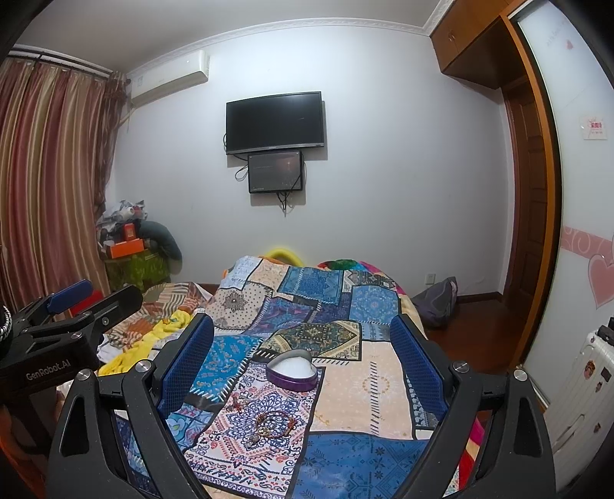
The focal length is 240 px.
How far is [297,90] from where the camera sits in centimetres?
149.6

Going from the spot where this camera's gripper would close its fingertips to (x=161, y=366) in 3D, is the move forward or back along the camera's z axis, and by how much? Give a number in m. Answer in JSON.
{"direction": "back", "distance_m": 0.053}

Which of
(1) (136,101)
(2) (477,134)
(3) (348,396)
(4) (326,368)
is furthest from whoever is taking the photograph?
(1) (136,101)

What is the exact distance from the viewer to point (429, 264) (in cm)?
171.8

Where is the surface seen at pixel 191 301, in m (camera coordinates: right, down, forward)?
(-0.582, 0.256, 1.184)

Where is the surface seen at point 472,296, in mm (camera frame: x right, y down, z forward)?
(1612, 396, 1741)

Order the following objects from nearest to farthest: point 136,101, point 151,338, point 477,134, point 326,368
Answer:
point 326,368
point 151,338
point 477,134
point 136,101

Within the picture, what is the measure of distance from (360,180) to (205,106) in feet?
4.634

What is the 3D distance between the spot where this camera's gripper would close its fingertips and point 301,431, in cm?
27.6

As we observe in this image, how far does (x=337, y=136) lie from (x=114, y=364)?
1.829 meters

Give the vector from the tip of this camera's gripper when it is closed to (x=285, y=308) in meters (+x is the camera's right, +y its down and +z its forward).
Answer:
(-0.050, 0.160, 0.724)

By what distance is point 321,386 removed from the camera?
40.5 cm

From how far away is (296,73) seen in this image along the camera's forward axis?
146.0cm

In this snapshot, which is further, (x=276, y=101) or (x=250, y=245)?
(x=250, y=245)

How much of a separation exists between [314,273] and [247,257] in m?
0.334

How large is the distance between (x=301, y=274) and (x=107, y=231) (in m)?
1.693

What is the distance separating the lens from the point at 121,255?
4.561 ft

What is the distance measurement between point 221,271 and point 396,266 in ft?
4.643

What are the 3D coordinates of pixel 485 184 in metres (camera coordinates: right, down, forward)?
(1.588, -0.588, 1.486)

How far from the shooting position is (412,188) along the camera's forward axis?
5.215ft

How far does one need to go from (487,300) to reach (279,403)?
232.3 cm

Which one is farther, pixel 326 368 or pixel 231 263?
pixel 231 263

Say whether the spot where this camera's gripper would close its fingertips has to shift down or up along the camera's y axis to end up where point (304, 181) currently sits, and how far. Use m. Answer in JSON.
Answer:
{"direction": "up", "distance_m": 0.559}

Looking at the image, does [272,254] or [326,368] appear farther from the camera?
[272,254]

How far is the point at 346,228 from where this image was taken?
1718mm

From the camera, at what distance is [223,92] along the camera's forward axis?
5.073 ft

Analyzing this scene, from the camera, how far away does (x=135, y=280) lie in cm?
148.1
